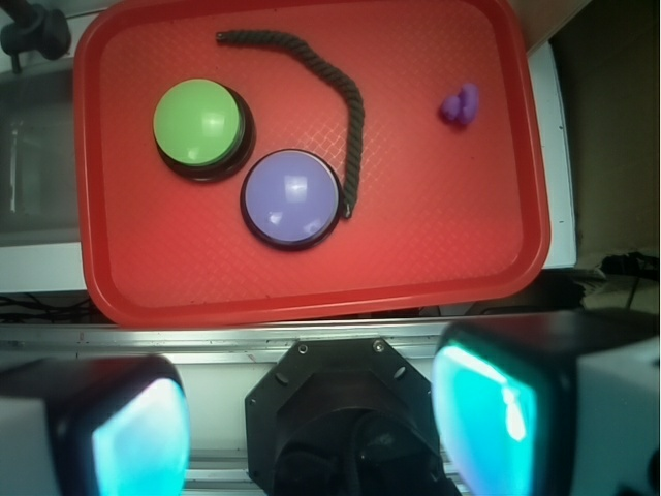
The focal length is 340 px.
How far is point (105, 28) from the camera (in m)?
0.30
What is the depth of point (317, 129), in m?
0.30
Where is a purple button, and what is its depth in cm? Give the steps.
Pixel: (291, 197)
Edges: (283, 247), (298, 150)
Size in pixels = √((298 − 283)² + (247 − 150)²) = 98 px
Real size ≈ 8.0 cm
Depth = focal length × real size ÷ size in pixels = 340 × 8.0 ÷ 98 = 27.8 cm
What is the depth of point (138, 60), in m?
0.30
